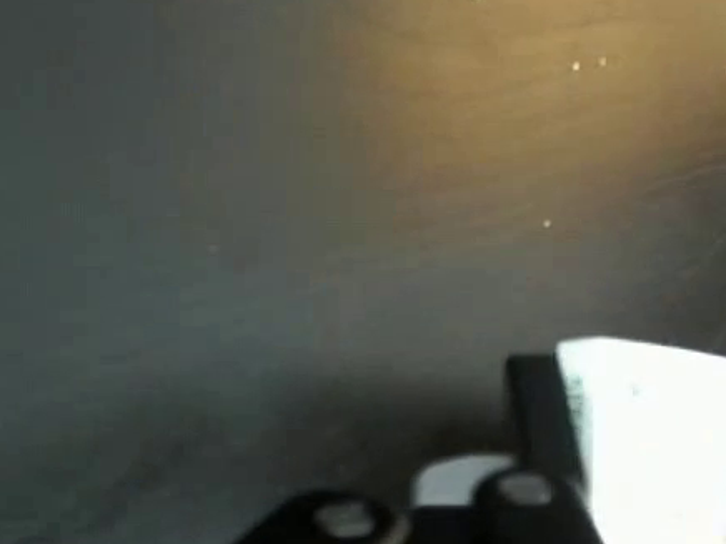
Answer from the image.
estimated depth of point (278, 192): 7.5 in
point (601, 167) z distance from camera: 10.0 in
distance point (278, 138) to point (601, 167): 3.4 in
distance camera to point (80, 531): 6.3 in
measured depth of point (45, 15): 6.6 in
